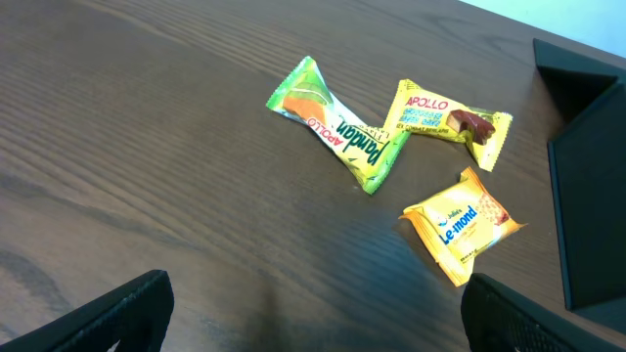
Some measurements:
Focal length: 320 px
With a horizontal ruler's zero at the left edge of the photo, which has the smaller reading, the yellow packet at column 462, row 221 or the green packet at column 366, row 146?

the green packet

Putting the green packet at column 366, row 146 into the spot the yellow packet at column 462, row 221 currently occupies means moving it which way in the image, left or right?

right

